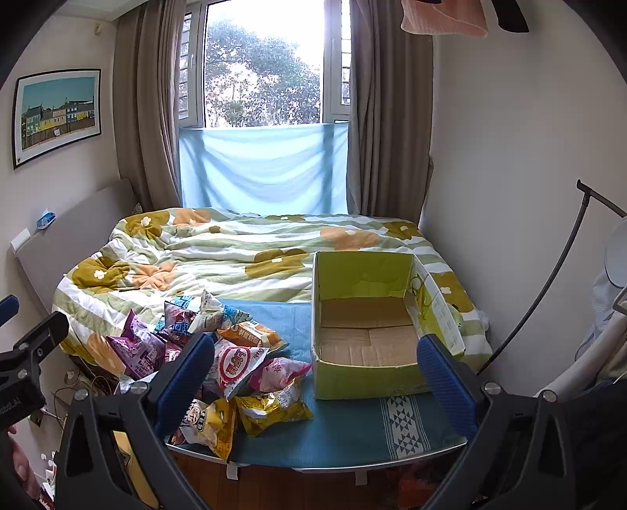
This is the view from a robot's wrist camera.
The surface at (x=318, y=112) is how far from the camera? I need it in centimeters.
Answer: 151.2 centimeters
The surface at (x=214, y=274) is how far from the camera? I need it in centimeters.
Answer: 102.1 centimeters
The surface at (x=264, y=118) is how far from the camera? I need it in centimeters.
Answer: 150.5 centimeters
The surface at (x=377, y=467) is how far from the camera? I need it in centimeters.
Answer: 25.6 centimeters
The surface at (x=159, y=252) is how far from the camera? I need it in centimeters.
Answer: 116.9 centimeters
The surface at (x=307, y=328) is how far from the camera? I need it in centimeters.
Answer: 53.4 centimeters
